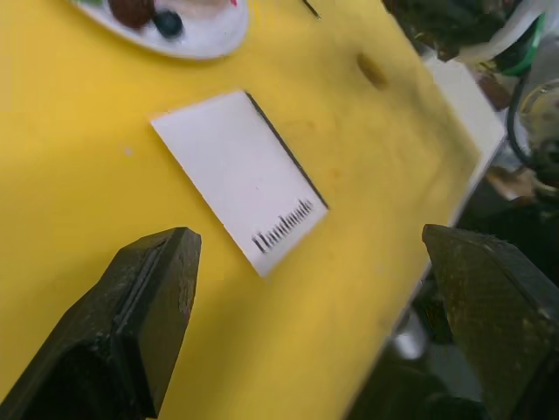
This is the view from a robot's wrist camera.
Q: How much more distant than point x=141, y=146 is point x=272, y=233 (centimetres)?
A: 2.2 cm
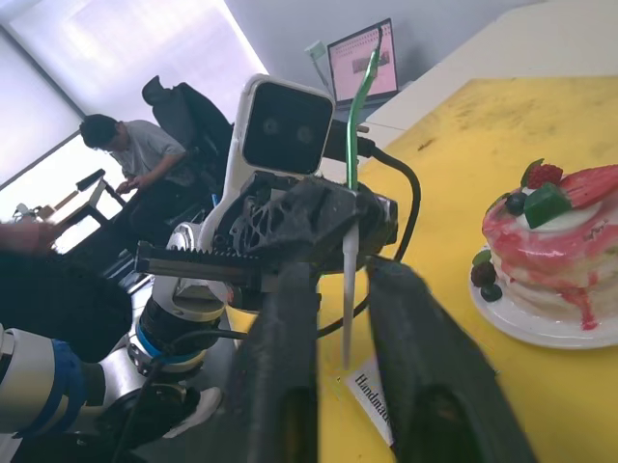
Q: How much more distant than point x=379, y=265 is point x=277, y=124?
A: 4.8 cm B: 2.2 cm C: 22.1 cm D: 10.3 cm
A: D
